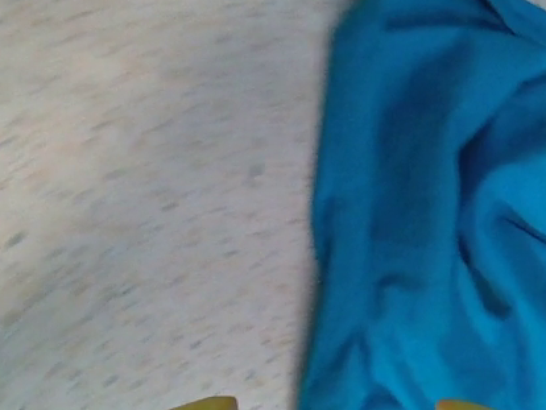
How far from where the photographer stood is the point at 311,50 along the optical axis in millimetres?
239

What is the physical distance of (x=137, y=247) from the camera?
0.20m

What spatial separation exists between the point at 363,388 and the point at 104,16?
193 millimetres

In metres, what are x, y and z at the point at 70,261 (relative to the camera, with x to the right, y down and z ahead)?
(-0.071, 0.020, 0.189)

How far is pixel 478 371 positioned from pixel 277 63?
19.4 centimetres

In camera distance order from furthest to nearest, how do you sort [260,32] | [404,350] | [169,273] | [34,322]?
[404,350] > [260,32] > [169,273] > [34,322]

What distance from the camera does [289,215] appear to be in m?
0.23

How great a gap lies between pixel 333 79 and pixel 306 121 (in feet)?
0.08

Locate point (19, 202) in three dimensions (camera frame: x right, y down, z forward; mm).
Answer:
(-85, -1, 182)

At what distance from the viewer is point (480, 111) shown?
259 mm

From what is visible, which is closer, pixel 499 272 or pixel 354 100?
pixel 354 100

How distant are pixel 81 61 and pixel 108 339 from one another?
3.97 inches

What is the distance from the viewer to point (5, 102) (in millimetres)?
181

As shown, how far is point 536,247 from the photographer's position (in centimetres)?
26.9

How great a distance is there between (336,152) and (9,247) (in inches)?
5.44

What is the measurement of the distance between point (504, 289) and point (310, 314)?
0.364 ft

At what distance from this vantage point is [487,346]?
0.28 meters

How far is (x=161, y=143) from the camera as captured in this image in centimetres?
20.6

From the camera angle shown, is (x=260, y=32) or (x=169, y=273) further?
(x=260, y=32)

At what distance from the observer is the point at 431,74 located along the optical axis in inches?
9.98

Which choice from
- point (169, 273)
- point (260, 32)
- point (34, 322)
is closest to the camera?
point (34, 322)

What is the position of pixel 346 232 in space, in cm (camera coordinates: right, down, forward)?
(3.4, 1.3, 23.8)
